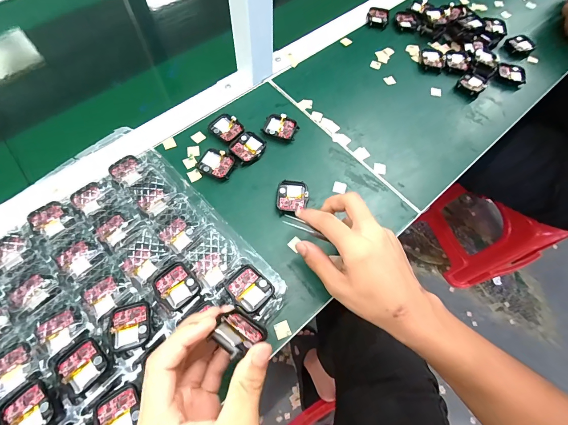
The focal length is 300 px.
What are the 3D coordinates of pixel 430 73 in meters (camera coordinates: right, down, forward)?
(0.235, -0.223, 0.478)

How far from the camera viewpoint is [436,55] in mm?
485

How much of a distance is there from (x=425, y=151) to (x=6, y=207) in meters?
0.52

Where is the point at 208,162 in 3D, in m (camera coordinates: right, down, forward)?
(-0.097, -0.066, 0.387)

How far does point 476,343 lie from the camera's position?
11.35 inches

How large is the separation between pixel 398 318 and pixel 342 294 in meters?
0.05

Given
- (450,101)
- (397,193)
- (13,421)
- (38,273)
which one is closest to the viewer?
(13,421)

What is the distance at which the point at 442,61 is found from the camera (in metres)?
0.48

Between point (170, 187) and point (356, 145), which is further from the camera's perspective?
point (356, 145)

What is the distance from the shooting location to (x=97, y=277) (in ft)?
1.03

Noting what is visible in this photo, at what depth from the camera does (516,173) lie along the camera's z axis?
62.7cm

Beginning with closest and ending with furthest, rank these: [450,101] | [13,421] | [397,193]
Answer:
[13,421] → [397,193] → [450,101]

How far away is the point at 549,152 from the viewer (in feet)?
1.93

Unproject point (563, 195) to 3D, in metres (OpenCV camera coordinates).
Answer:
(0.565, -0.035, 0.603)

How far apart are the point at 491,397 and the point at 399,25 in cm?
55.4

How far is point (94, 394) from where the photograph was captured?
269 mm

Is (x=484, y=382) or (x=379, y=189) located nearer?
(x=484, y=382)

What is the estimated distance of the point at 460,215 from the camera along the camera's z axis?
1.23 m

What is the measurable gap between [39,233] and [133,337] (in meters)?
0.17

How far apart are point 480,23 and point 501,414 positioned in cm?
55.4

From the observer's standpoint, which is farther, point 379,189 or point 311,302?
point 379,189

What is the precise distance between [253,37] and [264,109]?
9.1 cm

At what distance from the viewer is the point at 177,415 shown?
18.7 cm
